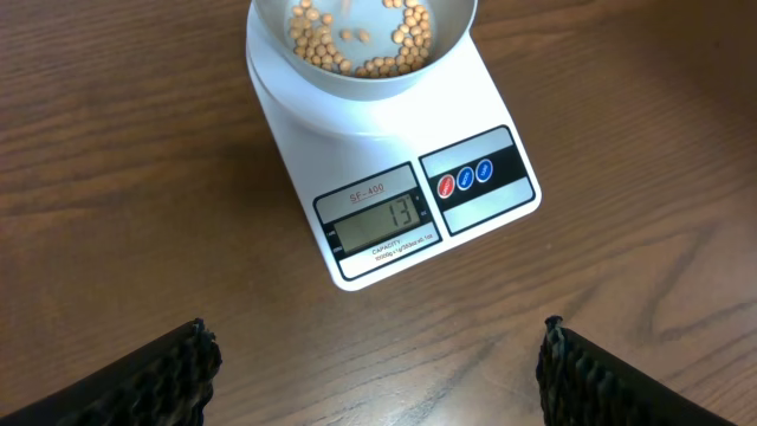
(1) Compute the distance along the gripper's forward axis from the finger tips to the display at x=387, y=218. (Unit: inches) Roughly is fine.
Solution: approximately 6 inches
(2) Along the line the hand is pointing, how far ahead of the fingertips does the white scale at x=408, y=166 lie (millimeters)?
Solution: approximately 164 millimeters
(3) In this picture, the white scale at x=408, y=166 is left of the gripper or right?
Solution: right
